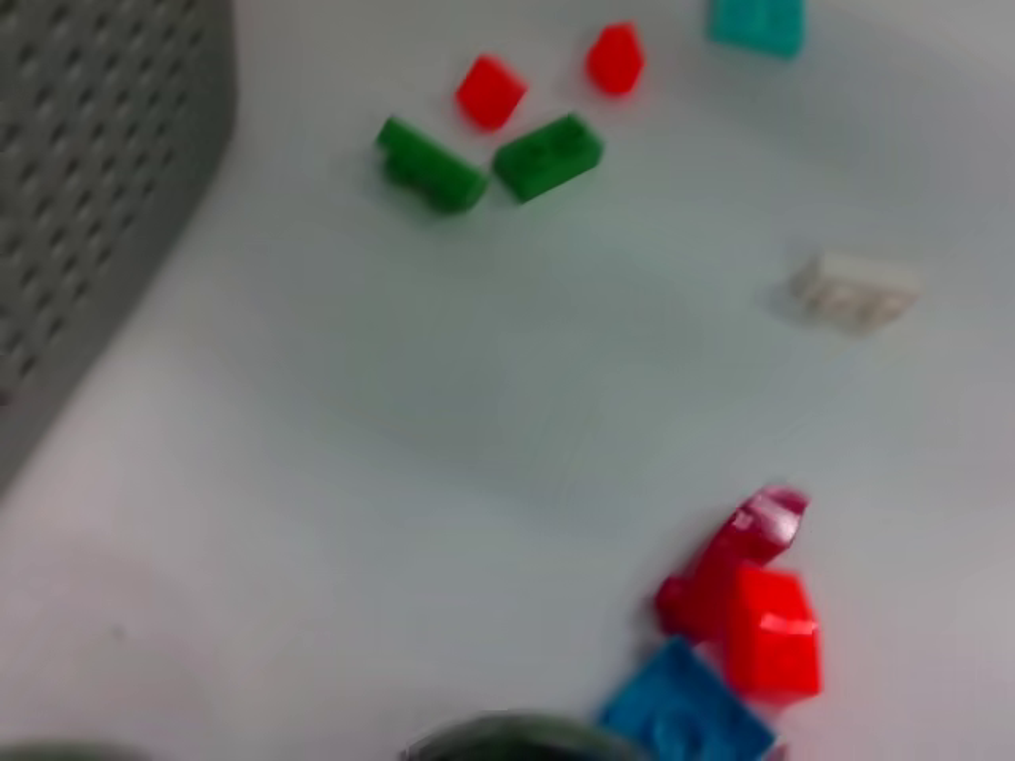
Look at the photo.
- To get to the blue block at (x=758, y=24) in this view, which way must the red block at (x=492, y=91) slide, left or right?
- right
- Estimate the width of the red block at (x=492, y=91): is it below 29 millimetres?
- yep
